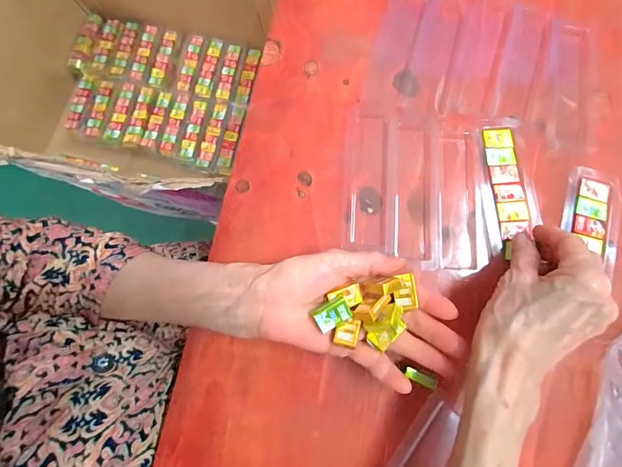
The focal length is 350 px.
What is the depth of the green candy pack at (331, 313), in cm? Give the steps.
Endpoints: (315, 324), (346, 303)
True size ≈ 2.7 cm
Size in the image = sqrt((346 - 315)^2 + (324 - 303)^2) = 37 px
Distance = focal length * true size / size in the image = 350 * 2.7 / 37 = 25.5 cm
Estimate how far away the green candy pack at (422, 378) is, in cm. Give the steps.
Endpoints: (403, 373), (437, 384)
True size ≈ 2.8 cm
Size in the image = sqrt((437 - 403)^2 + (384 - 373)^2) = 36 px
Distance = focal length * true size / size in the image = 350 * 2.8 / 36 = 27.2 cm
